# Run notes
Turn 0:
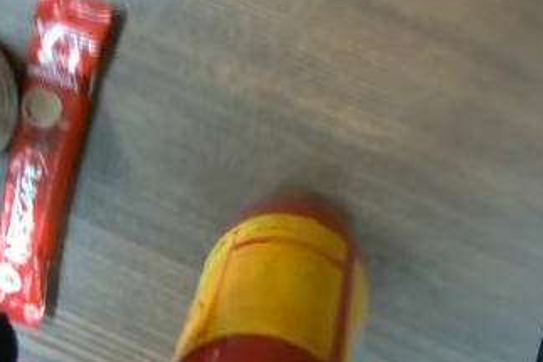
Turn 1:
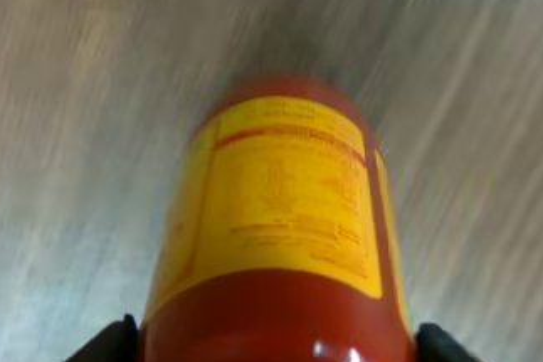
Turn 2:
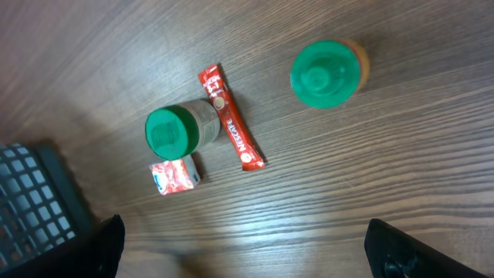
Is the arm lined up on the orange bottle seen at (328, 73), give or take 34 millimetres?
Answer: No
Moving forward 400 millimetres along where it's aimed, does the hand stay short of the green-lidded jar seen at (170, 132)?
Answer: No
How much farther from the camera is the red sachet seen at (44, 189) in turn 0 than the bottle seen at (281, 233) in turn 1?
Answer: 156 millimetres
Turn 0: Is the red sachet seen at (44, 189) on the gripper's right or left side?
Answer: Left
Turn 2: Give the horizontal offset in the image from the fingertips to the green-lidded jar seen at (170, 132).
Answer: 88 millimetres to the left
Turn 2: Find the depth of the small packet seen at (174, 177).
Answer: 388 millimetres
